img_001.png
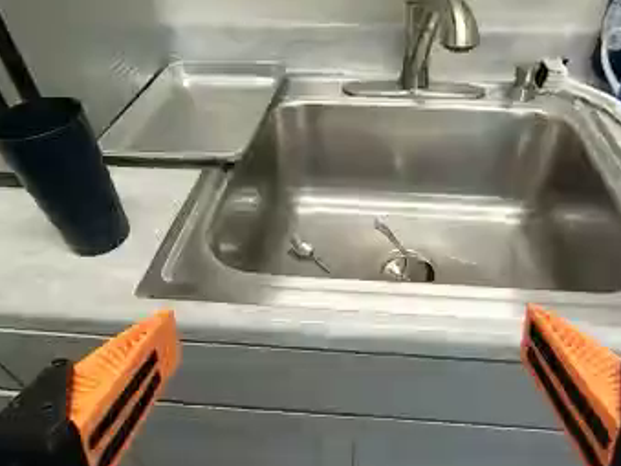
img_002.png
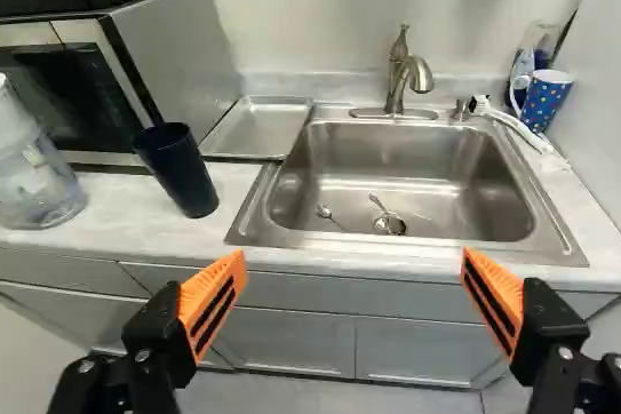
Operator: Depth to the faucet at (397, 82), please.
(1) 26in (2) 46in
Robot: (1) 26in
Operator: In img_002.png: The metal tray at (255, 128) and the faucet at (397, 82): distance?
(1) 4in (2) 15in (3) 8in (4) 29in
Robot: (2) 15in
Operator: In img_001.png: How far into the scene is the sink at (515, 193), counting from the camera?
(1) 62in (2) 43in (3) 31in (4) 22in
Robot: (3) 31in
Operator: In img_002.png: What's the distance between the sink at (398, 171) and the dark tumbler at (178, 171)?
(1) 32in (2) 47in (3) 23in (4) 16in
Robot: (3) 23in
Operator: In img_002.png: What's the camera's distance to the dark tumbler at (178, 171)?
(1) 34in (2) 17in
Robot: (2) 17in
